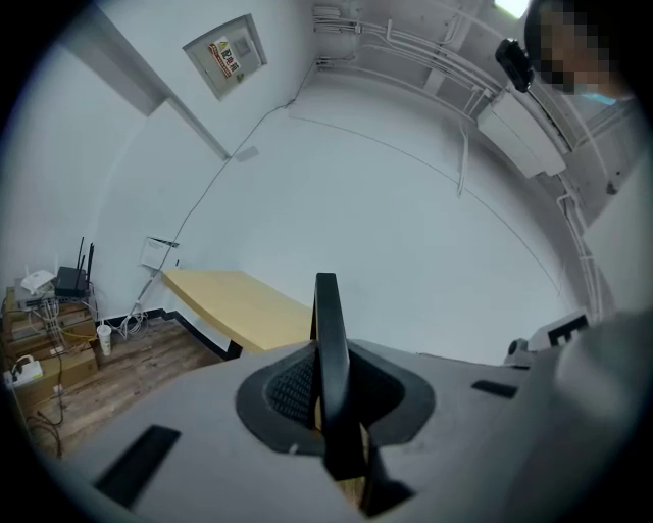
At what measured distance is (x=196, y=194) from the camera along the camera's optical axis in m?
0.872

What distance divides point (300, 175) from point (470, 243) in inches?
55.85

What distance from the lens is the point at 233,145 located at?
2.930 feet

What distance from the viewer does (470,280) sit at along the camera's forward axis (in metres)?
0.941

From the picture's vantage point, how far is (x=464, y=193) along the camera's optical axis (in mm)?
983

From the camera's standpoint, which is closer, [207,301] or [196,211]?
[207,301]

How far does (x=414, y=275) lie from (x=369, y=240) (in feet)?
1.280

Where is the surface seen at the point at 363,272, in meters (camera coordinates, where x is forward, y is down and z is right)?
(0.973, 0.069, 0.228)

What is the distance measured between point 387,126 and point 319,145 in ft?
2.112

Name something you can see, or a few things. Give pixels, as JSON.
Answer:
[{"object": "notice", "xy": [224, 51]}]

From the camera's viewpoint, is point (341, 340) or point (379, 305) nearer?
point (341, 340)

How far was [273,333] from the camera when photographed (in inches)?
18.69

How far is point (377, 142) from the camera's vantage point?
1.031m

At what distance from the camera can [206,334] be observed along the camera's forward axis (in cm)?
95.9

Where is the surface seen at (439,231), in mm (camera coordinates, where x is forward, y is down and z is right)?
(973, -221, 811)

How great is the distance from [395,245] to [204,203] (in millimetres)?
1515

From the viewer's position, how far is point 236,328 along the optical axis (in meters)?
0.394

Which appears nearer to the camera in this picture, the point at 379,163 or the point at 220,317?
the point at 220,317
